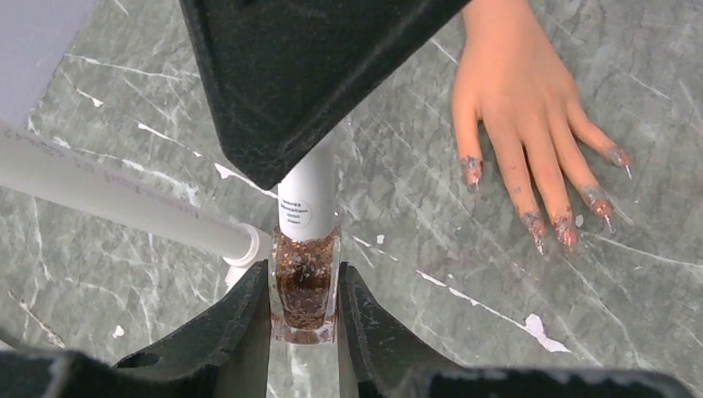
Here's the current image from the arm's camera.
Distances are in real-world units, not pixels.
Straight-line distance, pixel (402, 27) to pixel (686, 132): 13.7 inches.
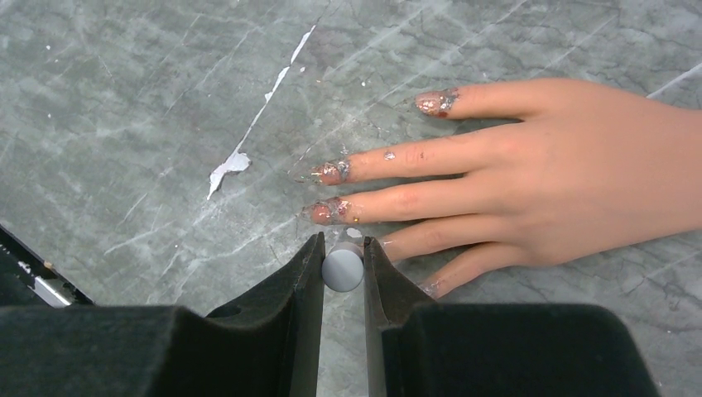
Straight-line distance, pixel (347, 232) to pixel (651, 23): 7.3 inches.
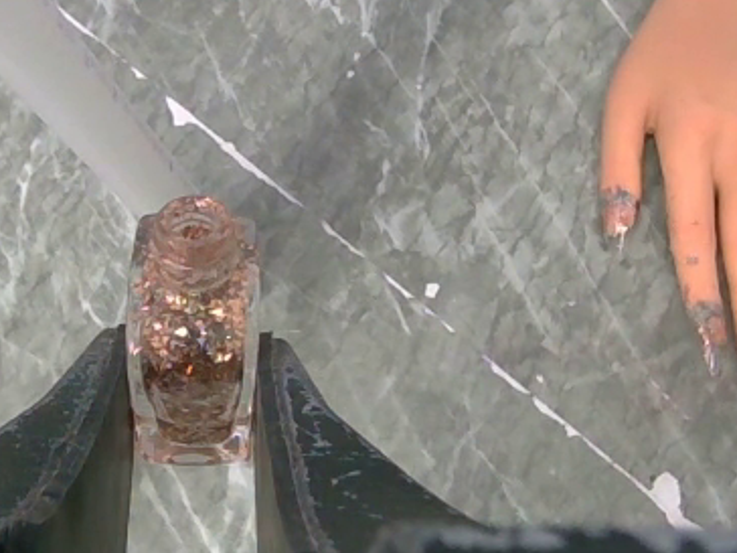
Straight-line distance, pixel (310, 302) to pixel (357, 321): 0.9 inches.
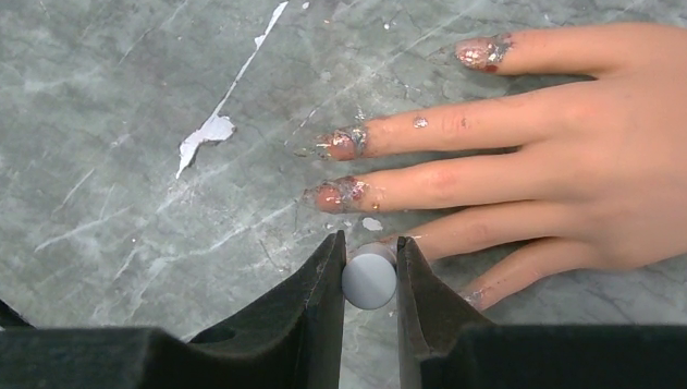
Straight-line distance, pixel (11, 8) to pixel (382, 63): 7.1 inches.
